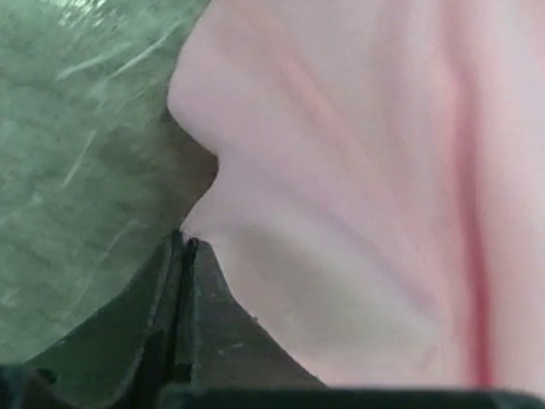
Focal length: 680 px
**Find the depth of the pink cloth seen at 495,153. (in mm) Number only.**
247

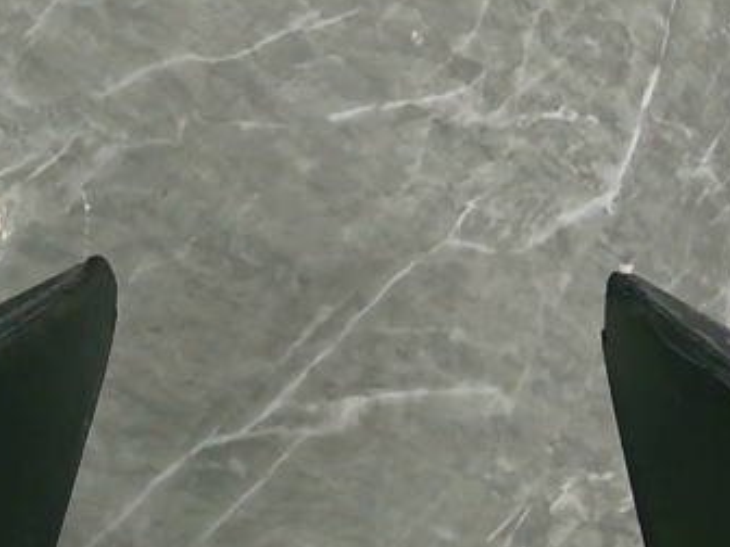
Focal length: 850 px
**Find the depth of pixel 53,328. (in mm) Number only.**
126

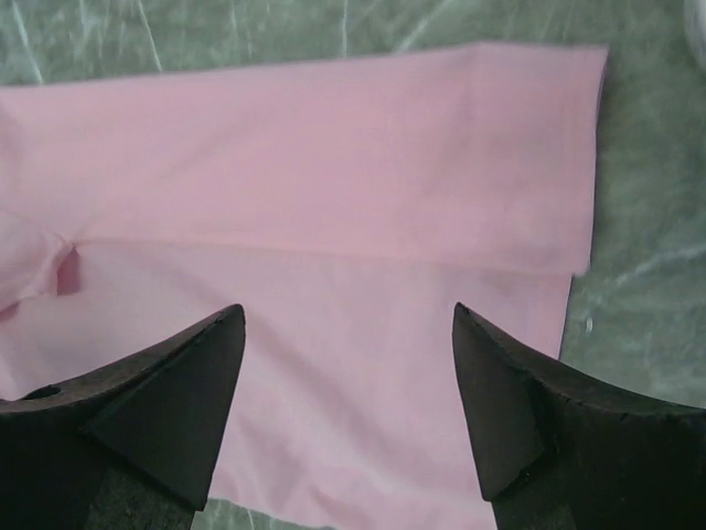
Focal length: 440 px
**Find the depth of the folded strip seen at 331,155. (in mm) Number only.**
272

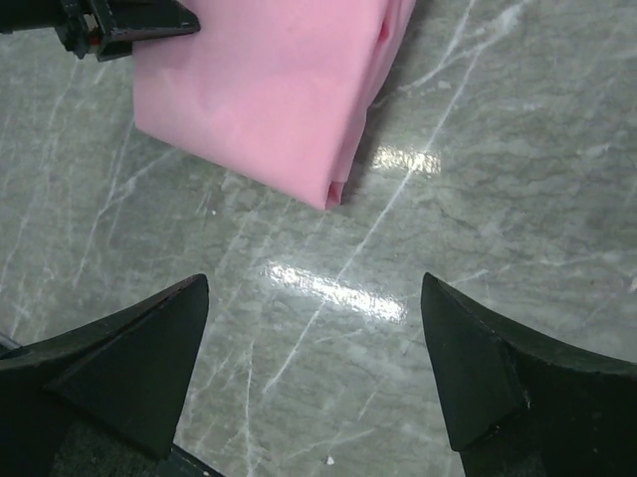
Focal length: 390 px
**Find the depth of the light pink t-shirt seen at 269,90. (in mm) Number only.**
295

